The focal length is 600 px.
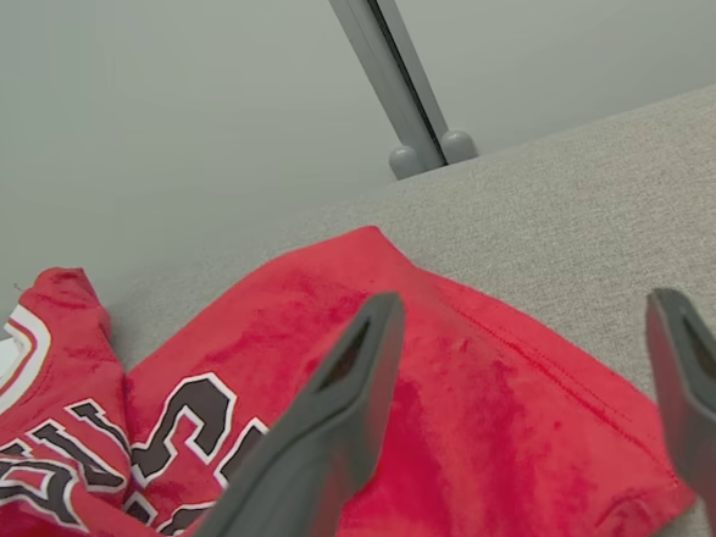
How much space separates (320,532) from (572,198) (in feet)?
0.915

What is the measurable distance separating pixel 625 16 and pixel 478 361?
563mm

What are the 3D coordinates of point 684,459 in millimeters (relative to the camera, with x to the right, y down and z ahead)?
(44, 26, 74)

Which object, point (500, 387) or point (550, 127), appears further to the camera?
point (550, 127)

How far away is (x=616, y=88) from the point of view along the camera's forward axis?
2.191ft

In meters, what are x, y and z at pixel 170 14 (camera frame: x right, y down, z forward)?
(-0.198, -0.277, 0.715)

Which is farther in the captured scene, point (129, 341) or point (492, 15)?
point (492, 15)

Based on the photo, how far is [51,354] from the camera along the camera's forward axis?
0.370 meters

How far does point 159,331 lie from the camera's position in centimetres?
40.2

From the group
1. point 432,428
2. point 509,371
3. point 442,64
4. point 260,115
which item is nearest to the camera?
point 432,428

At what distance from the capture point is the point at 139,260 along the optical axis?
0.955 m

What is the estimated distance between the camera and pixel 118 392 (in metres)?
0.324

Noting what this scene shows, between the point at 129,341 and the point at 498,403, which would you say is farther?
the point at 129,341

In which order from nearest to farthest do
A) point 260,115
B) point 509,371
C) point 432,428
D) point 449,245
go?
point 432,428
point 509,371
point 449,245
point 260,115

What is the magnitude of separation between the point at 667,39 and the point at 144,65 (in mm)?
599

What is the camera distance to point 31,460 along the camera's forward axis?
260 mm

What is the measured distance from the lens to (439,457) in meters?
0.193

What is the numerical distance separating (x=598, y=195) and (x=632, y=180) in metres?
0.022

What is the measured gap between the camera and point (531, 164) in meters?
0.376

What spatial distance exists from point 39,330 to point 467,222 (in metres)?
0.249

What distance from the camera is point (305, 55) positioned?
71.8cm

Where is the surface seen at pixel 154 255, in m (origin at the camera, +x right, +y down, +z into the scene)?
(-0.277, -0.019, 0.945)

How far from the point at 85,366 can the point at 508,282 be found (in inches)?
8.79
